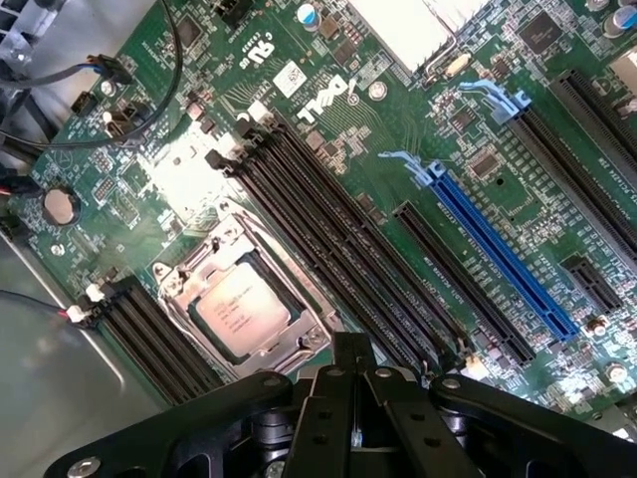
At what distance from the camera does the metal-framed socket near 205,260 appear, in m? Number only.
0.207
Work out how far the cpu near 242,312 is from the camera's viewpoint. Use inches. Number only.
8.0
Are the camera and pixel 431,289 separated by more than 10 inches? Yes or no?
No.
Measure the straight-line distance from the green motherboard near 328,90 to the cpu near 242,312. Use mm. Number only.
117
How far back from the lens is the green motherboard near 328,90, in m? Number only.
0.179
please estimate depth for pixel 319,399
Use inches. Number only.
3.8
